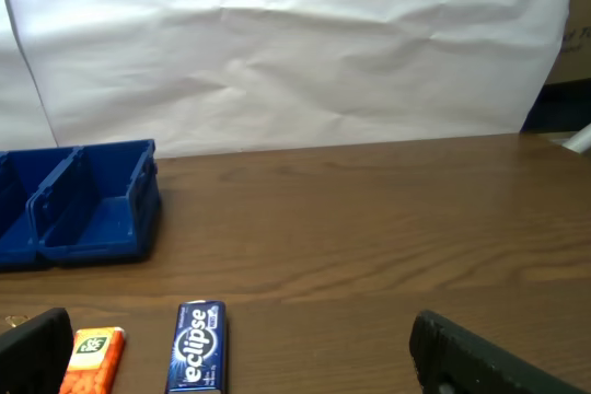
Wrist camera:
1. which direction does the blue mint box at pixel 197,345 need to be dragged to reach the blue tray at pixel 39,208, right or left?
Left
2. In this photo, is the orange box at pixel 93,356 on the left or the right side of the gripper?
Left
3. Up or down: where is the blue tray at pixel 39,208 in the image relative to the orange box at pixel 93,356?
Up
4. Determine whether the blue mint box at pixel 197,345 is down or up from the blue tray at pixel 39,208 in the image.
Down
